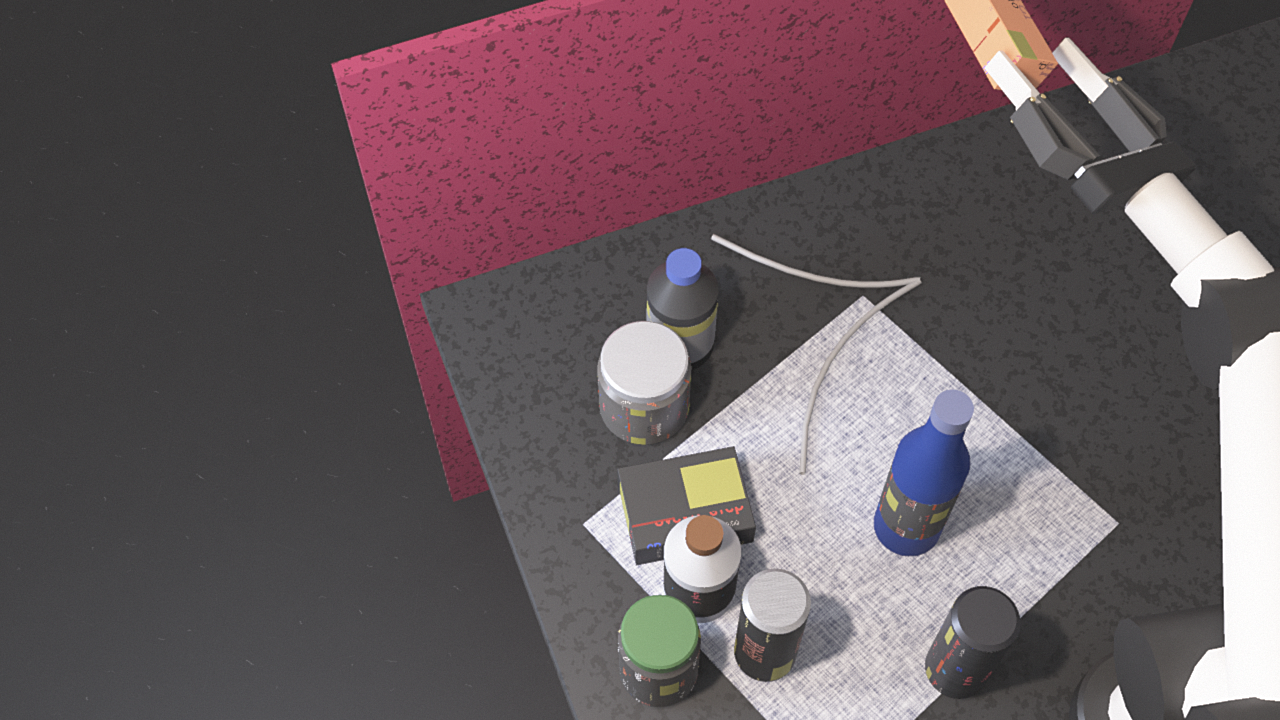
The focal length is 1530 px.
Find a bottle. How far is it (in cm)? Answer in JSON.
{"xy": [685, 302], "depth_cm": 133.2}
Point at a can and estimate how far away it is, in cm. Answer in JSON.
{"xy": [771, 624], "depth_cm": 116.6}
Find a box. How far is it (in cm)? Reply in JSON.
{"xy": [682, 498], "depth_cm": 132.2}
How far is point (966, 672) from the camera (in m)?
1.209
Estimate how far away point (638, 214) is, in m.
1.839
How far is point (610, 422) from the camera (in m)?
1.374
